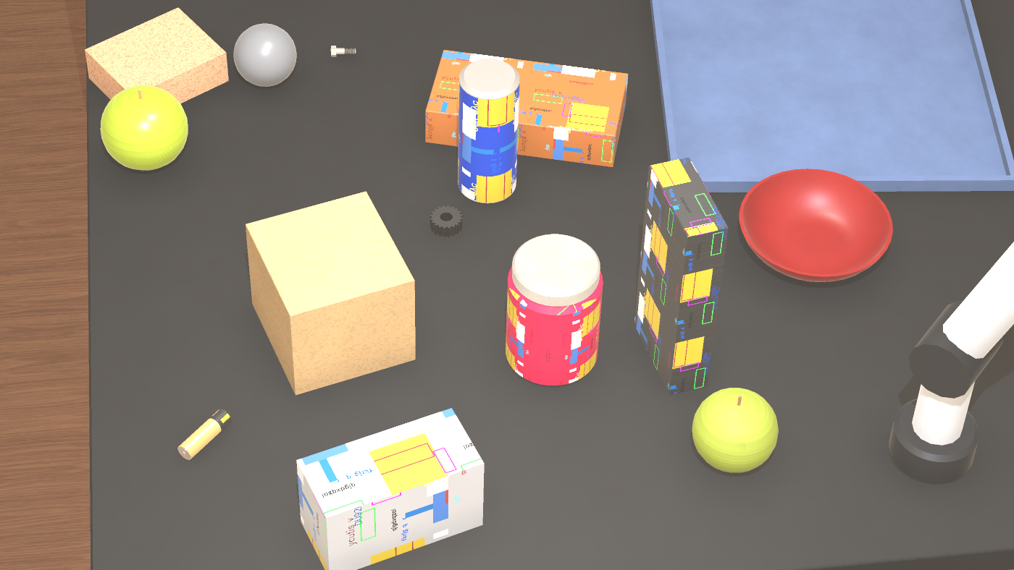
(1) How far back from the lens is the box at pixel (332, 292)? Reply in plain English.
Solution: That's 1.83 m.
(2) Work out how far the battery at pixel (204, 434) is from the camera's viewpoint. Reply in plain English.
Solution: The battery at pixel (204, 434) sits about 1.84 m away.
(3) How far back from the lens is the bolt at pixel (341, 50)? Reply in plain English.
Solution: I'd estimate 2.18 m.
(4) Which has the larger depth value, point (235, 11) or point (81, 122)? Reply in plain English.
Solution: Point (81, 122) lies farther out.
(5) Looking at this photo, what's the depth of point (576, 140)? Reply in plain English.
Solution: I'd say 2.07 m.
